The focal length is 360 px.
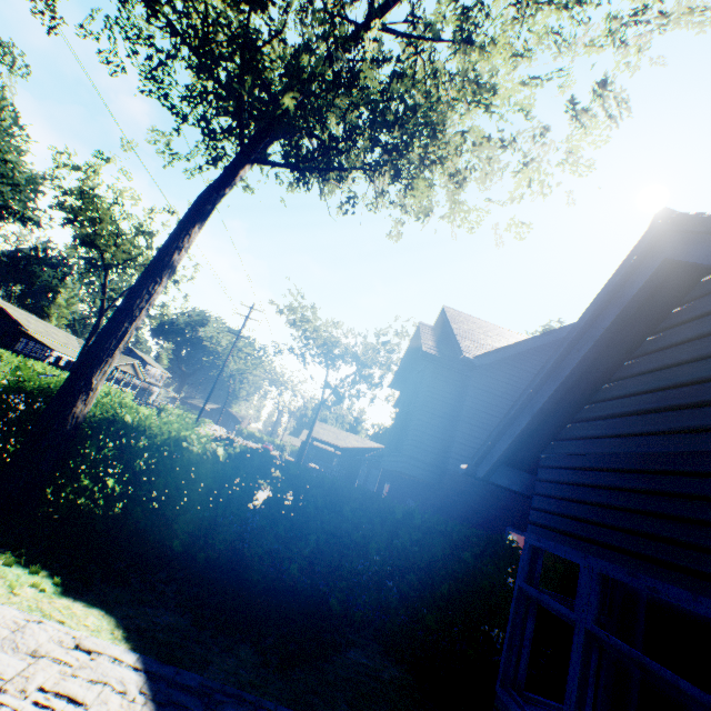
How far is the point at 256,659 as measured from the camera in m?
4.49

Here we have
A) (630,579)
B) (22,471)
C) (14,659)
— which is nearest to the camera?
(630,579)

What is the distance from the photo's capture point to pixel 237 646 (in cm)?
462

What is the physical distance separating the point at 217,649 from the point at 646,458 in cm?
520

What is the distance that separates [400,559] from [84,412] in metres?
6.53

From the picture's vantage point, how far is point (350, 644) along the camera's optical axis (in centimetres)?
563

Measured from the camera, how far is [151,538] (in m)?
6.45

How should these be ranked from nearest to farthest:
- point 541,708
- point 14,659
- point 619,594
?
point 14,659 < point 541,708 < point 619,594

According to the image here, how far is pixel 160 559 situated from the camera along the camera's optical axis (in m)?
6.18

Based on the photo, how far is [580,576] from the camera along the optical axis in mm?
3227

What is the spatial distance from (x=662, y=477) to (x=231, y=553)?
22.9ft

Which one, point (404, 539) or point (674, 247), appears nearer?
point (674, 247)

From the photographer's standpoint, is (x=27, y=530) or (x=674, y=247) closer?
(x=674, y=247)

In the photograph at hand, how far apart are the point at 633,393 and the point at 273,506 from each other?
588cm

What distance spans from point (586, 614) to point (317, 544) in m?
4.53

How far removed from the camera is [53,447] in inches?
246

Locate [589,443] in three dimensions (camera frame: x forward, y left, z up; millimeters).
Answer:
(3701, -2435, -920)

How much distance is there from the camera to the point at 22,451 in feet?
19.9

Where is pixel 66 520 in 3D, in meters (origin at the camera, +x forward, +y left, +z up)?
(6.43, 5.24, -2.99)

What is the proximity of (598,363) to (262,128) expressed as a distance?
7.85 meters

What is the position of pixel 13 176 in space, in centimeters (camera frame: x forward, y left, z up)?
(5575, 5357, 2814)

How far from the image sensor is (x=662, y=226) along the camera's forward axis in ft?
9.61
